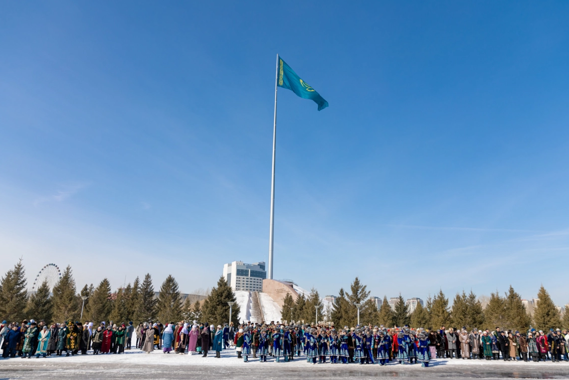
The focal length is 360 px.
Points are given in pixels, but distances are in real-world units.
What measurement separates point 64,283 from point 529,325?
2467 inches

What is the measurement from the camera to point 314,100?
3448 cm

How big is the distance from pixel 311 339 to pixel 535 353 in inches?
507

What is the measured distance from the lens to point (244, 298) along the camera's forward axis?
7434cm

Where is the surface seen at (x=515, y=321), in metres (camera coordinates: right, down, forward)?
(25.21, 14.26, 39.07)

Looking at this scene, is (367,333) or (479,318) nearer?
(367,333)

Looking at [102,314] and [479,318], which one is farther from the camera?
[102,314]

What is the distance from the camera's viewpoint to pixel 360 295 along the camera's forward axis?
4211cm

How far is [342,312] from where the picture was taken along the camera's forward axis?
4157 centimetres

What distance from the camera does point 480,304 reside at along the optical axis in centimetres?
4295

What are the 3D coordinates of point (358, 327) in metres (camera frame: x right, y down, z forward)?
(3.78, 6.99, 18.31)

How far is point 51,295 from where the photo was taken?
55.8 m

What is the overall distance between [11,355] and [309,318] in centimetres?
3617

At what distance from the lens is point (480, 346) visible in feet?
66.3

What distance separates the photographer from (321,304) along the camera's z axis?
5519 cm

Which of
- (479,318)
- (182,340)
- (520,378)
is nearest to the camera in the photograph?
(520,378)

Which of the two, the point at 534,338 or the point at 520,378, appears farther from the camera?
the point at 534,338

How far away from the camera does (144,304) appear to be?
179 feet

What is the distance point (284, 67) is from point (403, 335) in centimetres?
2571

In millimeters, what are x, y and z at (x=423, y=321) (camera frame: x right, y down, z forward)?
(19284, 18227, 49844)

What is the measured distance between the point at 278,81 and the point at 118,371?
1068 inches

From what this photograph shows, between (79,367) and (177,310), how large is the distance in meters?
39.5

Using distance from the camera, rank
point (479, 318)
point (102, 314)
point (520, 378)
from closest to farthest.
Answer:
point (520, 378) < point (479, 318) < point (102, 314)
